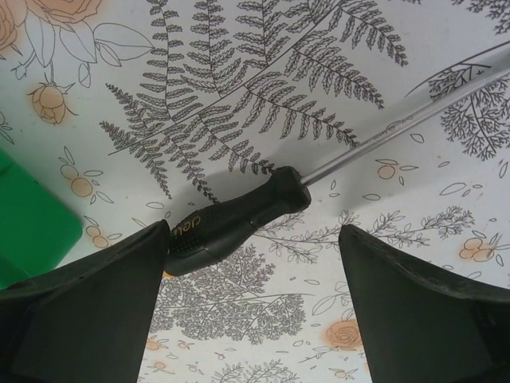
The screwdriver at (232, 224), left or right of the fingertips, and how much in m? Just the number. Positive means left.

0.009

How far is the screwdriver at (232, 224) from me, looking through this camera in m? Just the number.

0.143

